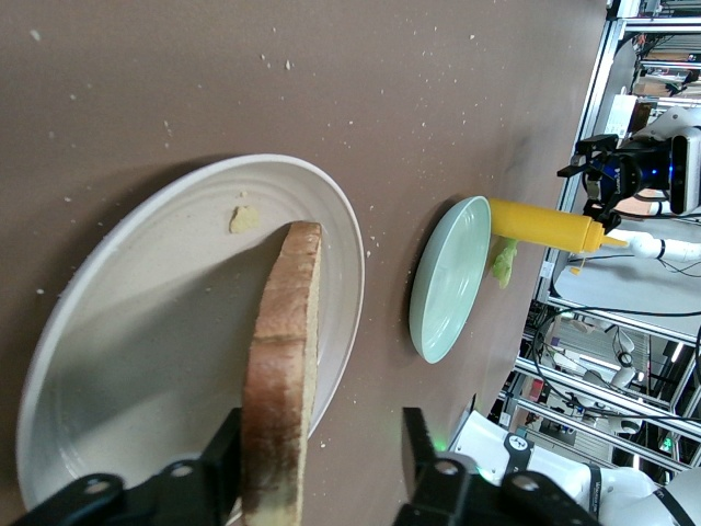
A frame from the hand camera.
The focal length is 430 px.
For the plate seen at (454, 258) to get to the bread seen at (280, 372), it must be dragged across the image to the left.
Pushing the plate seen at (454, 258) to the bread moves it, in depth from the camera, closer
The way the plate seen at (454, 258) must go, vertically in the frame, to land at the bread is down.
